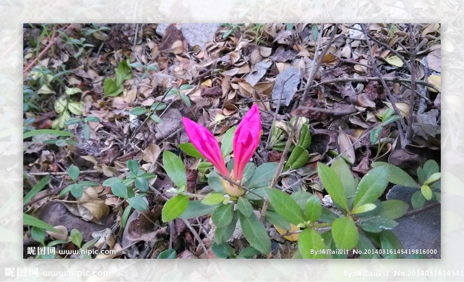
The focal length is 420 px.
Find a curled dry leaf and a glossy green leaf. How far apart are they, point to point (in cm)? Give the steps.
Curled dry leaf: at (346, 145), depth ≈ 26.9 cm
Glossy green leaf: at (333, 185), depth ≈ 22.6 cm
Difference across the image ≈ 2.8 cm
Depth difference = 26.9 - 22.6 = 4.3 cm
Total distance = sqrt(difference across the image^2 + depth difference^2) = sqrt(2.8^2 + 4.3^2) = 5.1 cm
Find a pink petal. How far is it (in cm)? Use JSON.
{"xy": [246, 141], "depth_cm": 21.7}
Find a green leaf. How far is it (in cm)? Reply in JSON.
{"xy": [45, 132], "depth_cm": 29.2}
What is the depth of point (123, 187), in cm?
25.5
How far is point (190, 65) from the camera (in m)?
0.308
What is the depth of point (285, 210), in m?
0.214
